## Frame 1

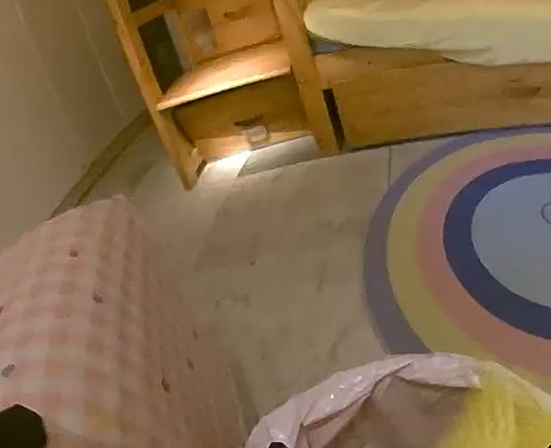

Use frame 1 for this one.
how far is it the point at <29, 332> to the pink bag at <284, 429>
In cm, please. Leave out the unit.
20.4
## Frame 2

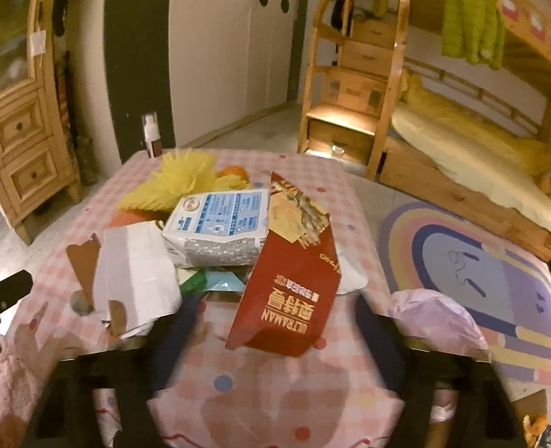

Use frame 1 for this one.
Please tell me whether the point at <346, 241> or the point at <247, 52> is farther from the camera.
point at <247, 52>
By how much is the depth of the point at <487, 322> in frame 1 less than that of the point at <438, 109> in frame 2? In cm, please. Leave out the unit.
91.3
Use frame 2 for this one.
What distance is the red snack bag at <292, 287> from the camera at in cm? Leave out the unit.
16.1
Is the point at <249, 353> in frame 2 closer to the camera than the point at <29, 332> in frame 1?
yes
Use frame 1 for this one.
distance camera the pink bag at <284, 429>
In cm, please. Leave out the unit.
33.0
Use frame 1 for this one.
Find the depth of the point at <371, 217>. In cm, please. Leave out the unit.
98.2
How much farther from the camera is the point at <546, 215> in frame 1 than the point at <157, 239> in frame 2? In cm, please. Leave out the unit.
59.4
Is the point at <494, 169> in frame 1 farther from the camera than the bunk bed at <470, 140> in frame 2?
no
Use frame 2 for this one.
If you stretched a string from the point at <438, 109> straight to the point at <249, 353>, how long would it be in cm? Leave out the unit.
225.5
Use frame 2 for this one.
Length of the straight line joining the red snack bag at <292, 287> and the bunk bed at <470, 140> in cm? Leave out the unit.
185.5
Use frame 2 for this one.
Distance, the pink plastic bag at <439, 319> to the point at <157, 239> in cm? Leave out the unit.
54.4
